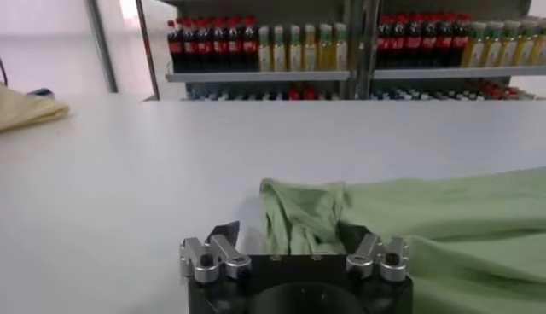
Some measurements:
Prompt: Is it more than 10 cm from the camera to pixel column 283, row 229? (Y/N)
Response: Y.

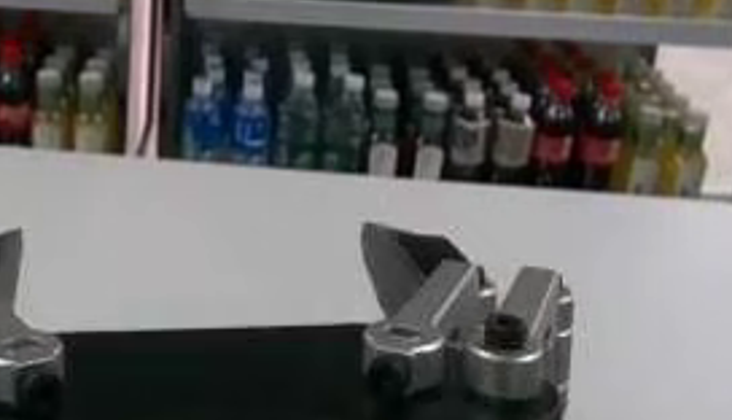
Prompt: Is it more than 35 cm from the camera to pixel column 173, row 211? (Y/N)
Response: Y.

